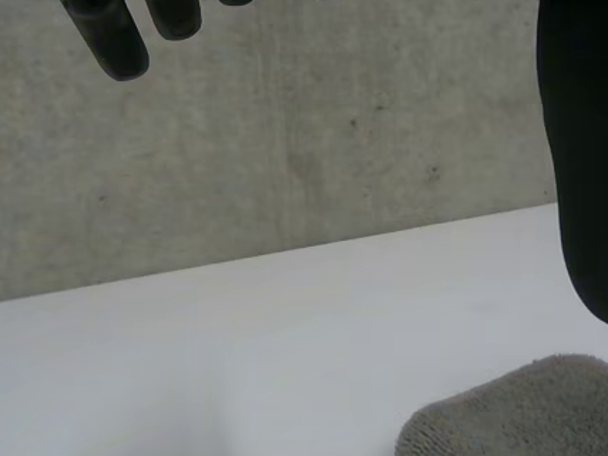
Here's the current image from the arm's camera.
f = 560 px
- In the actual world, pixel (147, 443) is how far from pixel (228, 351)?
- They're about 0.120 meters apart.
- In the actual world, pixel (537, 120) is how far from pixel (372, 240)?
- They're about 0.302 meters apart.
- In the actual world, pixel (257, 12) is how far from pixel (158, 190)?
- They're about 0.234 meters apart.
- is pixel (338, 225) behind pixel (147, 443) depth-wise
(yes/no)
- yes
- Depth reading at pixel (158, 190)?
- It's 0.664 meters away.
- depth of pixel (372, 240)
- Maybe 0.732 meters.
- Which lies at the greater depth: pixel (257, 12) or pixel (537, 120)?
- It's pixel (537, 120).
